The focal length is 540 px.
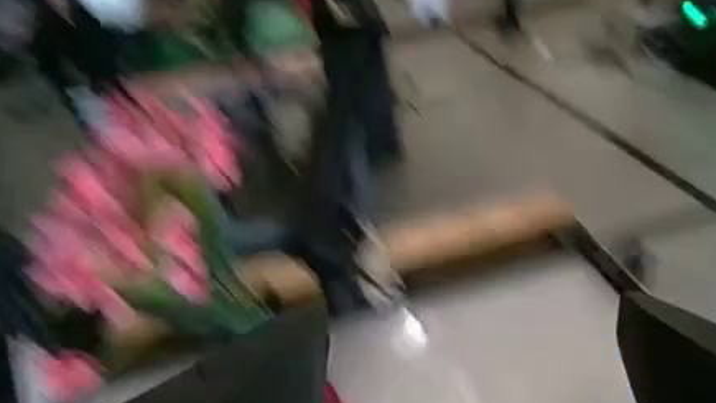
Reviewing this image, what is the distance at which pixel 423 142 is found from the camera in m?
2.97

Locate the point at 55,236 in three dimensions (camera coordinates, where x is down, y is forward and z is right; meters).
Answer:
(0.025, 0.399, -0.212)

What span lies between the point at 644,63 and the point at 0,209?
150.89 inches

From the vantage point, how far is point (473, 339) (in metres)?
0.66

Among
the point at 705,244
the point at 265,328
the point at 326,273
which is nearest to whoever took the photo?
the point at 265,328

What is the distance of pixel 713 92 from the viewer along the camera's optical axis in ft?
9.44

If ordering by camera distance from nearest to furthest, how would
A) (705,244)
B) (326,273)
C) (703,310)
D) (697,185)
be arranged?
(326,273) → (703,310) → (705,244) → (697,185)

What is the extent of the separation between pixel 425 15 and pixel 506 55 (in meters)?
1.09

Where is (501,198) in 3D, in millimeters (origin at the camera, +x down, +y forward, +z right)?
(-15, 2397, 657)

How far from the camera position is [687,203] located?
2109mm

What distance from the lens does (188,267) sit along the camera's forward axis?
1.293 ft

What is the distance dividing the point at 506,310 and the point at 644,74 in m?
3.13

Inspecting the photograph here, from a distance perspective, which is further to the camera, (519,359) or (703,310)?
(703,310)

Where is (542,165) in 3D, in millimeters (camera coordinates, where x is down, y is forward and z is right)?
(-178, 2562, 908)

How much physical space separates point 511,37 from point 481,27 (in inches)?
14.67

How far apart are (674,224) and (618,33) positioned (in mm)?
2050

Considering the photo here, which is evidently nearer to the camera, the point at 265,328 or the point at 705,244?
the point at 265,328

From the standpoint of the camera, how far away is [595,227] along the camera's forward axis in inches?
82.41

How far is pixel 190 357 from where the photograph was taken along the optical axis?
0.72 meters

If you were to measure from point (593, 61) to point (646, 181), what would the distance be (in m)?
1.51

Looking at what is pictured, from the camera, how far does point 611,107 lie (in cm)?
292.1

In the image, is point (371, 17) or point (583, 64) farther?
point (583, 64)

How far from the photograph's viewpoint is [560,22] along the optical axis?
4.25 metres
